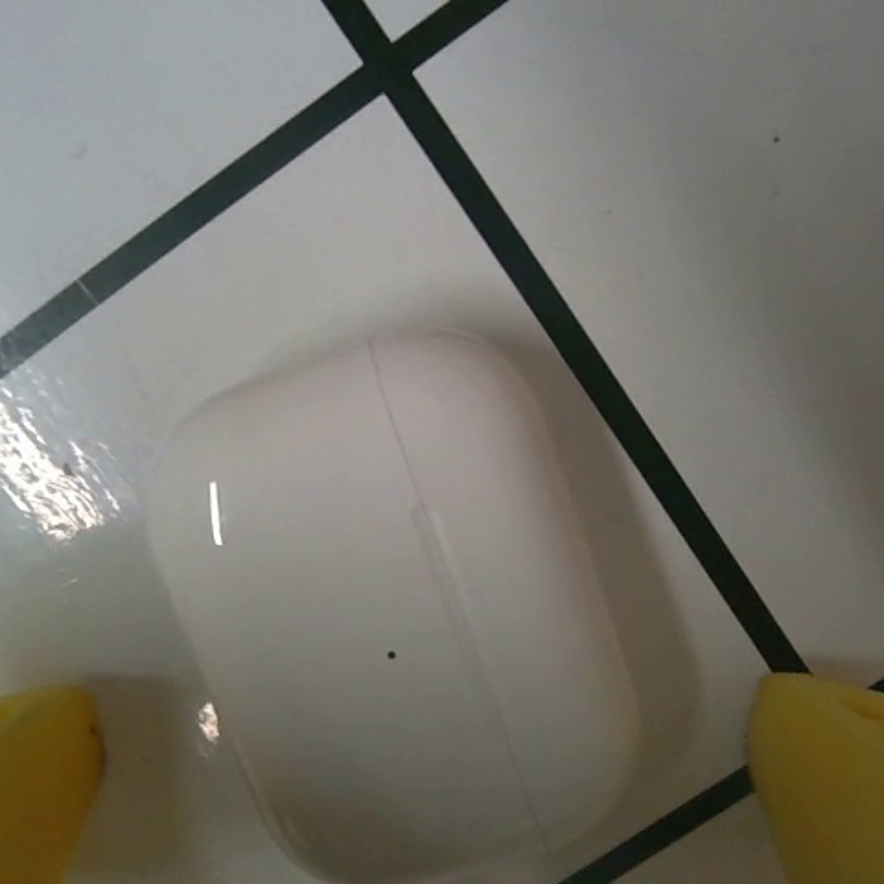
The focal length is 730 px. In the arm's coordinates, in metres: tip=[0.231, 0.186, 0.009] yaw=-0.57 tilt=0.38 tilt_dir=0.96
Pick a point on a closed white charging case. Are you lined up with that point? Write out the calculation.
Closed white charging case: at (396, 597)
Where the gripper would land: (420, 718)
Gap right in the picture ~ -0.003 m
Gap up in the picture ~ 0.021 m
Picture right, in the arm's axes = (cos(yaw), sin(yaw)) = (cos(-0.57), sin(-0.57)) = (0.842, -0.540)
Picture up, in the arm's axes = (-sin(yaw), cos(yaw)) = (0.540, 0.842)
Move = gap right * picture right + gap up * picture up = -0.003 * (0.842, -0.540) + 0.021 * (0.540, 0.842) = (0.009, 0.019) m
New position = tip + move = (0.231, 0.186) + (0.009, 0.019) = (0.240, 0.205) m
Length of the move = sqrt(0.009**2 + 0.019**2) = 0.021 m
Lined up (within 0.02 m)? 0.021 >= 0.02, so no
